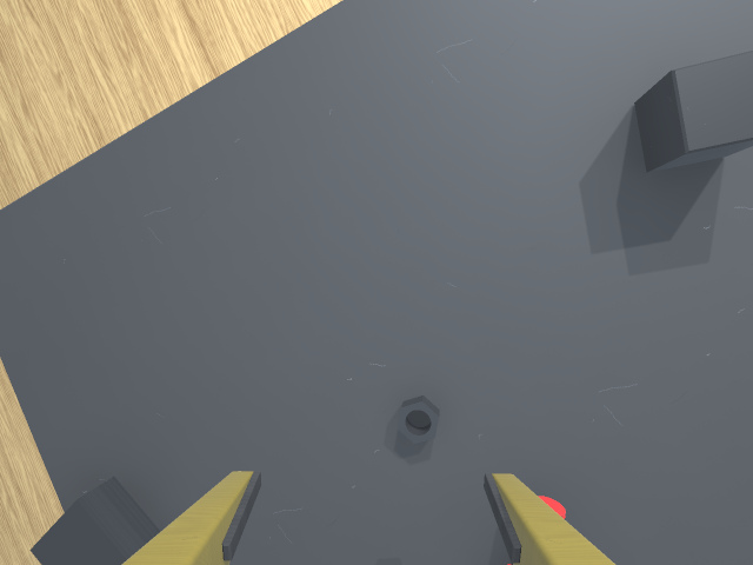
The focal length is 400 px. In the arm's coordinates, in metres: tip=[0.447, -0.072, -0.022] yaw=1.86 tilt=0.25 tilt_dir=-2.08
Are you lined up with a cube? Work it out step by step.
Cube: at (698, 113)
Where the gripper would land: (395, 415)
Gap right in the image ≈ 0.100 m
Gap up in the image ≈ 0.116 m
Image right, in the arm's axes = (cos(yaw), sin(yaw)) = (cos(1.86), sin(1.86)) = (-0.285, 0.958)
Image up, in the arm's axes = (-sin(yaw), cos(yaw)) = (-0.958, -0.285)
Move = gap right × image right + gap up × image up = 0.100 × (-0.285, 0.958) + 0.116 × (-0.958, -0.285) = (-0.140, 0.063) m
Goal = tip + move = (0.447, -0.072) + (-0.140, 0.063) = (0.307, -0.009) m
Length of the move = √((-0.140)² + 0.063²) = 0.154 m
Lined up (within 0.02 m)? 0.154 ≥ 0.02, so no
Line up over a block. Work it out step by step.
Block: at (97, 530)
Where the gripper would land: (395, 415)
Gap right in the image ≈ -0.133 m
Gap up in the image ≈ -0.055 m
Image right, in the arm's axes = (cos(yaw), sin(yaw)) = (cos(1.86), sin(1.86)) = (-0.285, 0.958)
Image up, in the arm's axes = (-sin(yaw), cos(yaw)) = (-0.958, -0.285)
Move = gap right × image right + gap up × image up = -0.133 × (-0.285, 0.958) + (-0.055) × (-0.958, -0.285) = (0.091, -0.112) m
Goal = tip + move = (0.447, -0.072) + (0.091, -0.112) = (0.538, -0.184) m
Length of the move = √(0.091² + (-0.112)²) = 0.144 m
Lined up already (within 0.02 m)? 0.144 ≥ 0.02, so no
